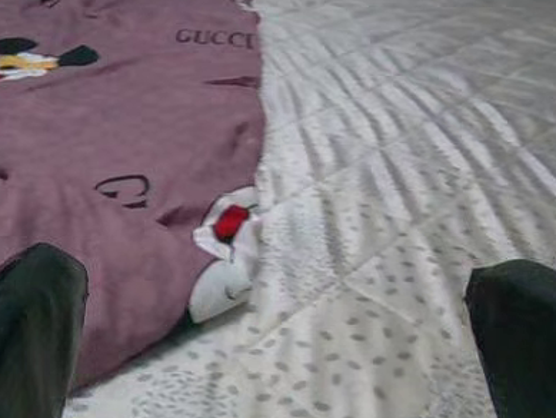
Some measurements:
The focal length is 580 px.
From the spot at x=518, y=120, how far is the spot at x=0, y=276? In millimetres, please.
655
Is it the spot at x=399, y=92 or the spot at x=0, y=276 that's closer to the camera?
spot at x=0, y=276
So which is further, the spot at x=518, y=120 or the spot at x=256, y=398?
spot at x=518, y=120
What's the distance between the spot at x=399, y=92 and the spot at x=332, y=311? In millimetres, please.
401
